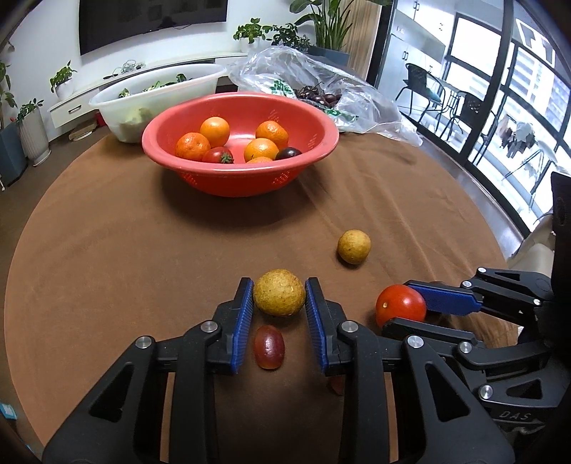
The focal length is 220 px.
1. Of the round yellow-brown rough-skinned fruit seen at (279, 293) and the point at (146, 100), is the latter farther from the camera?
Yep.
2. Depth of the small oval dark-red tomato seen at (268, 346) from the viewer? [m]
Approximately 0.110 meters.
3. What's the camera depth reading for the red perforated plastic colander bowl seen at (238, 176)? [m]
Approximately 0.141 meters.
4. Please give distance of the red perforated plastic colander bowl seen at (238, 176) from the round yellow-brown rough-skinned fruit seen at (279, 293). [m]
Approximately 0.079 meters.
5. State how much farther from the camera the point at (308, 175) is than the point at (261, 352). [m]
Approximately 0.127 meters.
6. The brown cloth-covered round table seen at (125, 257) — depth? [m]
Approximately 0.148 meters.
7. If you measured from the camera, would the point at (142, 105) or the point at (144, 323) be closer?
The point at (144, 323).
